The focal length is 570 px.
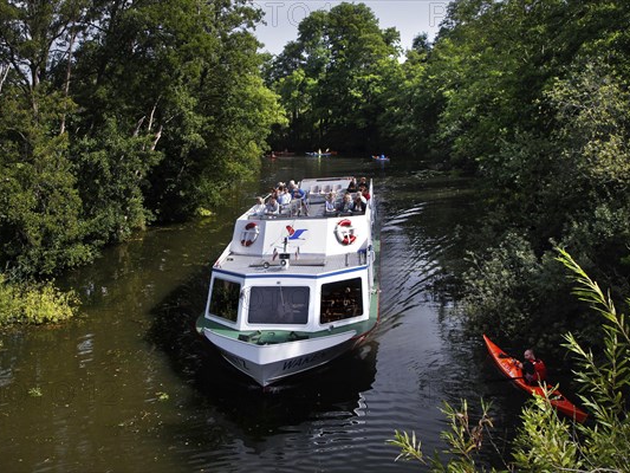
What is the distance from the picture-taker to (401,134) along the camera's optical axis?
63488 millimetres

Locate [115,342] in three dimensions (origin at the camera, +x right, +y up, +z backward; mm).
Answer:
(-5861, -3104, -16731)

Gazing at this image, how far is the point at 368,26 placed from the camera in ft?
259

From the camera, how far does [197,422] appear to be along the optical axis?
12448mm

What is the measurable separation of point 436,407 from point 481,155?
17144 mm

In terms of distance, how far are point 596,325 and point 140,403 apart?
1036cm

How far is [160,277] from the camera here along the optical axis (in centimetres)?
2285

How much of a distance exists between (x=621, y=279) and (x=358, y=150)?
2503 inches

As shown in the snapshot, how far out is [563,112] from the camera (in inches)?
641

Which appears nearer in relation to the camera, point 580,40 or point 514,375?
point 514,375

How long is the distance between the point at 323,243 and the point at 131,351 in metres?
6.27

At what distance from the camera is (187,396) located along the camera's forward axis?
13.6 metres

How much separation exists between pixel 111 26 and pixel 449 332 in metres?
20.4

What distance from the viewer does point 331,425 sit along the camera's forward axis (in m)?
12.3

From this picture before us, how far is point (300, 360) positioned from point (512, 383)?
4.87 meters

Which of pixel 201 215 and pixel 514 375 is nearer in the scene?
pixel 514 375

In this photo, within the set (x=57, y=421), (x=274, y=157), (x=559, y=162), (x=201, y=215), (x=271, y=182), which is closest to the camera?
(x=57, y=421)

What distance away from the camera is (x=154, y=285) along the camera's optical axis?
71.7 feet

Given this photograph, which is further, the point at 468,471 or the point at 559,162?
the point at 559,162

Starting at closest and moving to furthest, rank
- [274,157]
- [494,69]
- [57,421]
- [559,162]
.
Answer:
[57,421] → [559,162] → [494,69] → [274,157]

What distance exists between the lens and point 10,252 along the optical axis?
20.4 m

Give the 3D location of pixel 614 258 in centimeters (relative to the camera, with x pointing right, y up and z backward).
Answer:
(727, -53, -1400)

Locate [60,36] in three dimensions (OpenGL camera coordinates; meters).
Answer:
(-10.37, 8.17, -23.24)
